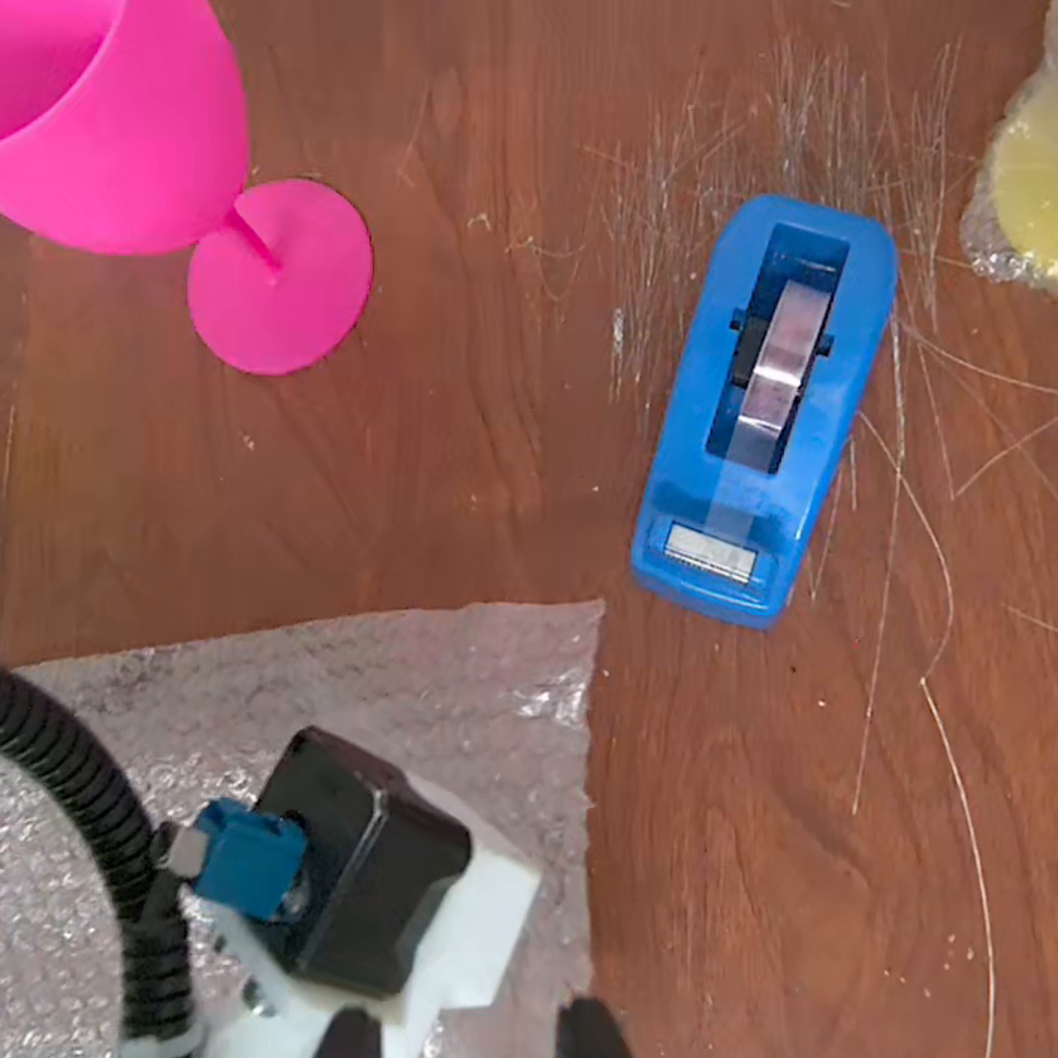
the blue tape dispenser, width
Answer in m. About 0.052 meters.
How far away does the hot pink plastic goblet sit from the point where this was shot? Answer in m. About 0.284 meters.
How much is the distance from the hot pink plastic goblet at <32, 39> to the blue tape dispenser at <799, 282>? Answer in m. About 0.232 meters.
